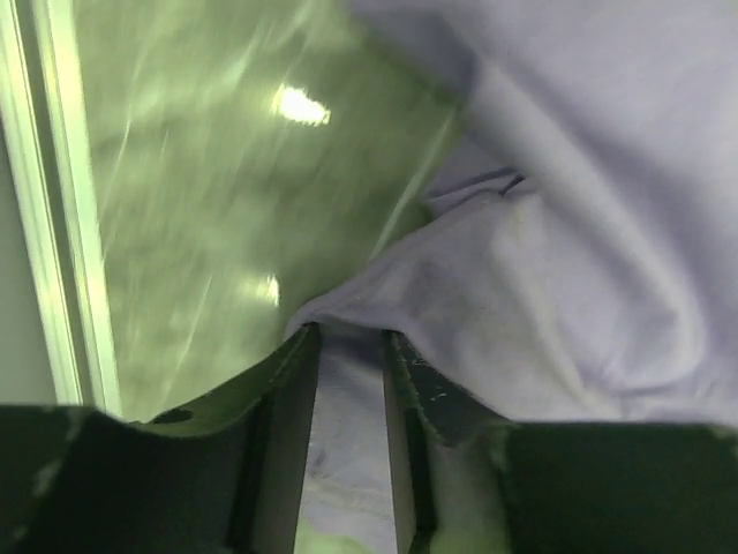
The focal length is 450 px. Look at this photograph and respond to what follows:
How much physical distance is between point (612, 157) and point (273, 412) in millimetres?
115

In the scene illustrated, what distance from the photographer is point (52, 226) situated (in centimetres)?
14.0

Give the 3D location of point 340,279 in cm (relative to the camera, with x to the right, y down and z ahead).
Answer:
(-0.8, 0.0, 14.5)

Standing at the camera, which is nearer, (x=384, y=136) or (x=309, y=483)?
(x=384, y=136)

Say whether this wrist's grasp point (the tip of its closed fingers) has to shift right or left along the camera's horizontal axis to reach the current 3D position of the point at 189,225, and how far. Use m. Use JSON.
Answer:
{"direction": "left", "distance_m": 0.048}

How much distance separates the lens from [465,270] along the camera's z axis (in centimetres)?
14.0

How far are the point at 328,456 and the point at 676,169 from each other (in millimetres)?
146

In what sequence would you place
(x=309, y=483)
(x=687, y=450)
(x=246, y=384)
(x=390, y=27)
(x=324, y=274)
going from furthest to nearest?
(x=309, y=483) → (x=324, y=274) → (x=390, y=27) → (x=246, y=384) → (x=687, y=450)

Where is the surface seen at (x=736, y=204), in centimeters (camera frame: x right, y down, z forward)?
(10.9, -2.2, 13.1)

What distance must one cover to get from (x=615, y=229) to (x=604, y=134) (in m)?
0.03

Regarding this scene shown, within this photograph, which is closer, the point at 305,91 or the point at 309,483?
the point at 305,91

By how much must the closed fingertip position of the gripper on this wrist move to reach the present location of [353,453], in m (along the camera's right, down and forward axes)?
(0.001, 0.045, 0.015)

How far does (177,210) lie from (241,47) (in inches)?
1.96

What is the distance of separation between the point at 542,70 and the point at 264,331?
113 millimetres

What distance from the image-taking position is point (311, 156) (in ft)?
0.43

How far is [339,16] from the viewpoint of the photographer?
0.12 metres

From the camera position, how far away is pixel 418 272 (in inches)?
5.54

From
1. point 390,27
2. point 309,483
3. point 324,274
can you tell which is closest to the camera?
point 390,27

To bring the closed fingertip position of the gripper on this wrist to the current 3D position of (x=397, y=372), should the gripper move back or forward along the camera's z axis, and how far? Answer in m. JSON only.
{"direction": "back", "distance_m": 0.046}

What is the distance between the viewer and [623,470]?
1.23 inches

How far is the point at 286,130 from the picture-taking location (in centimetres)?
12.7

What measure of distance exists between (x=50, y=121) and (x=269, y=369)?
9.9 centimetres

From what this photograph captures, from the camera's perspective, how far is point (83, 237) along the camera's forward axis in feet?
0.46

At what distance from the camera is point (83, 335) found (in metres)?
0.15

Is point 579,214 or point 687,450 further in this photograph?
point 579,214

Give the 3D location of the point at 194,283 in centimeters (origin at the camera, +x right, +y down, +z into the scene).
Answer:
(-5.5, 0.1, 14.4)

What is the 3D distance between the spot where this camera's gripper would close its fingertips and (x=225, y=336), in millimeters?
42
